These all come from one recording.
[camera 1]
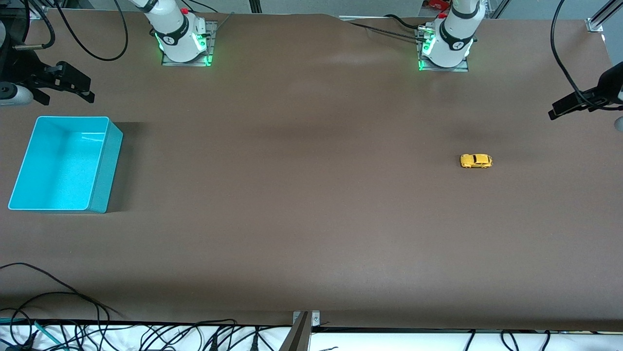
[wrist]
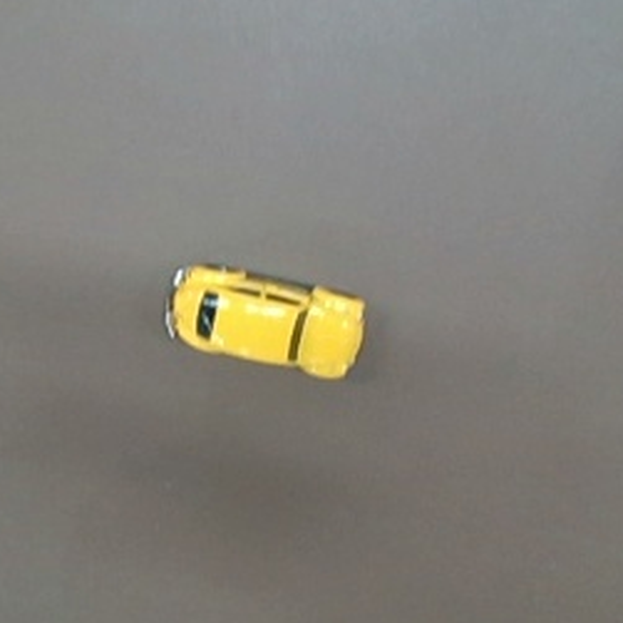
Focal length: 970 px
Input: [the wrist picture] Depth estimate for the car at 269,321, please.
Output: ~513 mm
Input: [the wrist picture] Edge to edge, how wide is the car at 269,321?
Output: ~46 mm
